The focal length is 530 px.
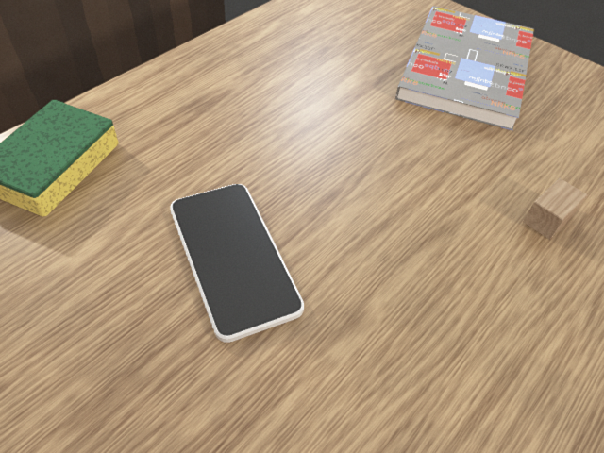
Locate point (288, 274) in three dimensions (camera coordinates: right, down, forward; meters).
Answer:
(-0.011, 0.039, 0.434)

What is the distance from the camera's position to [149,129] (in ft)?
1.80

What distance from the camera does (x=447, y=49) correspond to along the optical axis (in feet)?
2.10

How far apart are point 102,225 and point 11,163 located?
0.10 m

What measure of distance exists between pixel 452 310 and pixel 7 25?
776 mm

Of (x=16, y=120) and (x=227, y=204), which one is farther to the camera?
(x=16, y=120)

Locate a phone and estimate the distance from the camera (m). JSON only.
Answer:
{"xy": [235, 262], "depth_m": 0.438}

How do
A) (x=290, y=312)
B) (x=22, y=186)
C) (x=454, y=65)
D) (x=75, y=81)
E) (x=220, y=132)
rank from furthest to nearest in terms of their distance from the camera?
(x=75, y=81) > (x=454, y=65) > (x=220, y=132) > (x=22, y=186) > (x=290, y=312)

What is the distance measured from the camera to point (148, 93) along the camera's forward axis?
1.922 feet

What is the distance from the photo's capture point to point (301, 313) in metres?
0.42

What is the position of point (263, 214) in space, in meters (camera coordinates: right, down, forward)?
(-0.035, -0.011, 0.484)

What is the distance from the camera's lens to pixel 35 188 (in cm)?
44.8

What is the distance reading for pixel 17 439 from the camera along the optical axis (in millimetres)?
349

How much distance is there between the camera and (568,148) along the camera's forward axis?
56.5 cm

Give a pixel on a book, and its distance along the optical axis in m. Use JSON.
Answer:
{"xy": [468, 67], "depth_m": 0.619}

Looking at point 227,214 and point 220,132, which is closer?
point 227,214

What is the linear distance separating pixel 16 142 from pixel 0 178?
47 millimetres

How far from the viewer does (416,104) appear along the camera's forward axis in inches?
23.53

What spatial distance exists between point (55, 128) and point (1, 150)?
0.05 meters

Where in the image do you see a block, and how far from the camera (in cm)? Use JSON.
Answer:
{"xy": [554, 208], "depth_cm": 46.8}

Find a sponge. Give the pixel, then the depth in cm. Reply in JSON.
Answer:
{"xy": [52, 156], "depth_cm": 47.3}
